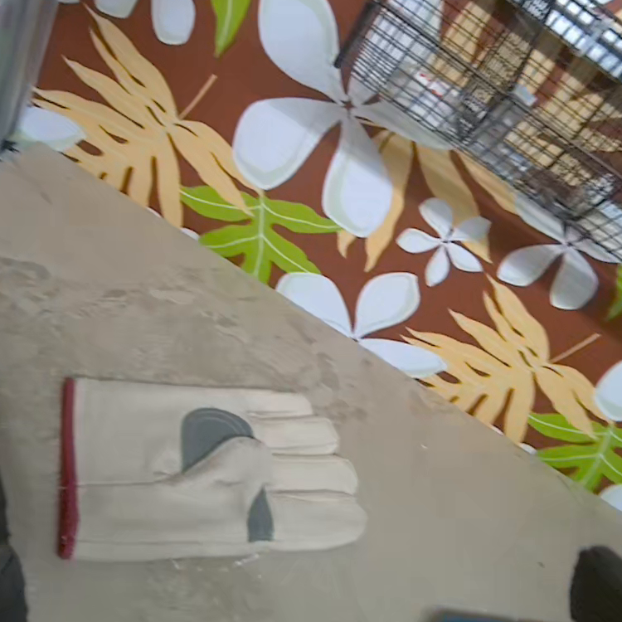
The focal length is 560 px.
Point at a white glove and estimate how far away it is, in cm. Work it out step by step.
Position in the image: (196, 471)
Edge pixels: (211, 556), (216, 388)
Apparent size = √((216 - 211)² + (556 - 388)²) = 168 px
True size ≈ 13.2 cm
Distance from the camera = focal length · true size / apparent size = 560 · 13.2 / 168 = 44.0 cm
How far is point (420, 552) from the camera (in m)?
0.50
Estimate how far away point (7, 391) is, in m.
0.40
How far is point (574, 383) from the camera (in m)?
0.67
